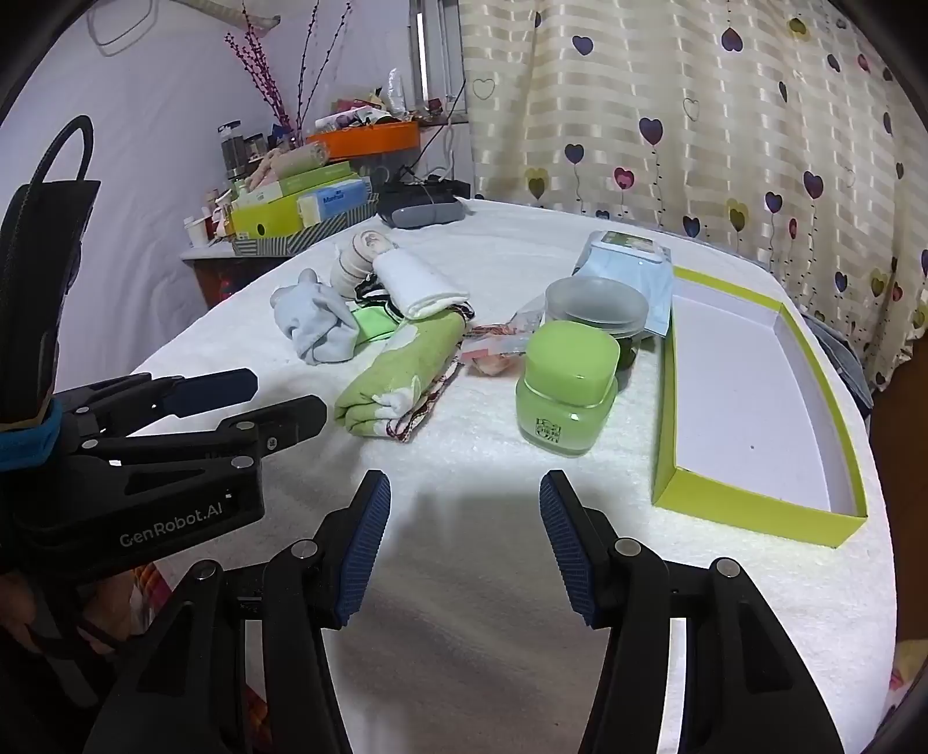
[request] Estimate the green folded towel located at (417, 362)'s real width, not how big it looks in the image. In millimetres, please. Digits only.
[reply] 45
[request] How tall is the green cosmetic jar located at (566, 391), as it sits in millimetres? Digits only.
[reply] 58
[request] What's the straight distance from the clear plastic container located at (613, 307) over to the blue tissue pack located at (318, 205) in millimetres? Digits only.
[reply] 580
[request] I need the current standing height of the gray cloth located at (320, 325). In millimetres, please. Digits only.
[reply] 55
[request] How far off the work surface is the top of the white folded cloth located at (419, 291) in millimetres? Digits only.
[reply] 57
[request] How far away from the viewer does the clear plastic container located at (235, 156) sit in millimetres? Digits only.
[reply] 815
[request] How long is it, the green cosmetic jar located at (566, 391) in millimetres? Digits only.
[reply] 71
